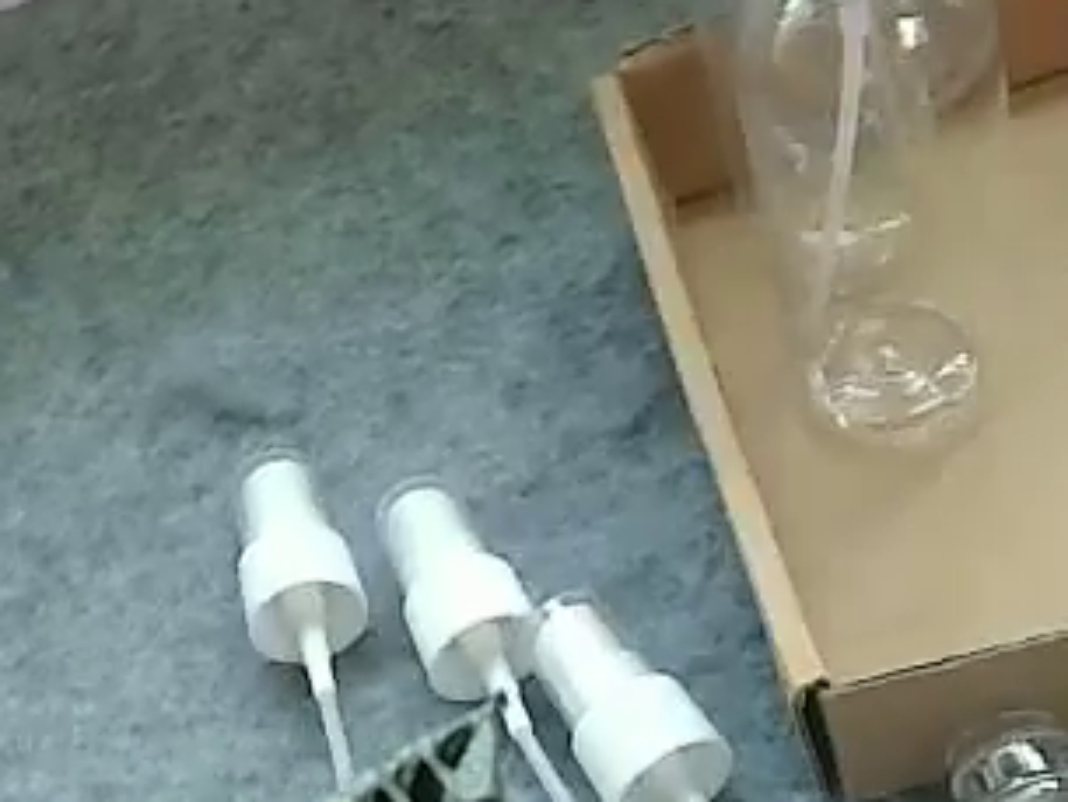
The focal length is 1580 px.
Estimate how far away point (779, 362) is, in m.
0.314
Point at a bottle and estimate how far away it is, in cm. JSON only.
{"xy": [873, 82], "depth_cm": 23.1}
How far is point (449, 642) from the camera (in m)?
0.275
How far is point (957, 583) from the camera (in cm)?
27.5
